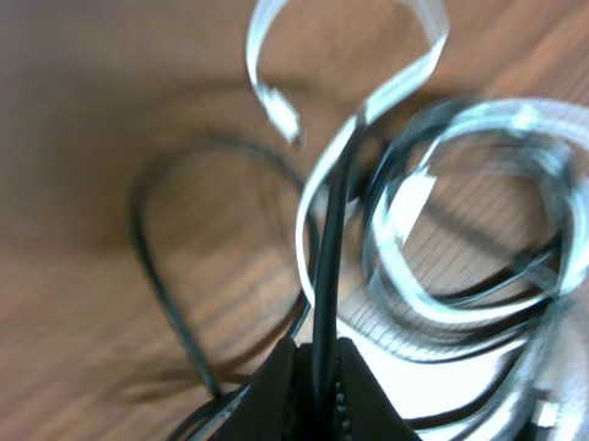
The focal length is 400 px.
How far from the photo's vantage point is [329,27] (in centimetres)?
20.5

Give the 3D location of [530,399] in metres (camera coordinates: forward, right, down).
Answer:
(0.197, 0.122, 0.093)

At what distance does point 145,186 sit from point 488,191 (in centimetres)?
17.4

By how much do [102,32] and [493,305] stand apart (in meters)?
0.242

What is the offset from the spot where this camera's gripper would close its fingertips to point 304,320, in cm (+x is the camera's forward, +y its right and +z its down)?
(10.1, 0.1, 1.5)

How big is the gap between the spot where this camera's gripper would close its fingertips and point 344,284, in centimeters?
10.5

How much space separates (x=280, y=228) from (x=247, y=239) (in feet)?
0.056

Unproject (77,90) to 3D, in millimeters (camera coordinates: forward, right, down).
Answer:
(201, -107, -65)

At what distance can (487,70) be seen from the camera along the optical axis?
0.205 m

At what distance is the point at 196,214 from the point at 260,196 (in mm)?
33

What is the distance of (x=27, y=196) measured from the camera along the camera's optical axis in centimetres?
19.8

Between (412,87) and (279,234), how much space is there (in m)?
0.103

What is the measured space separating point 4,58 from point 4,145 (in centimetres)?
4.3

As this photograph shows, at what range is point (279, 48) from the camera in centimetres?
20.4

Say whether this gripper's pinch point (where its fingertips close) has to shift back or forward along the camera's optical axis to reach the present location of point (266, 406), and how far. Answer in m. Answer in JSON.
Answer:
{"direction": "back", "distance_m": 0.032}

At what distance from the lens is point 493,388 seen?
19.7 cm

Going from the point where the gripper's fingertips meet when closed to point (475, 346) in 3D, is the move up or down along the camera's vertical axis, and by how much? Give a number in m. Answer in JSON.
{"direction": "down", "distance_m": 0.030}

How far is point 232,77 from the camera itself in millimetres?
203

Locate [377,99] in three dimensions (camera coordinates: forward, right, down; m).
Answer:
(0.204, 0.043, -0.062)

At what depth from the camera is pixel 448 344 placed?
7.78 inches

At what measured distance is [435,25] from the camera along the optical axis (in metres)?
0.206

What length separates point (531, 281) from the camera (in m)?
0.200
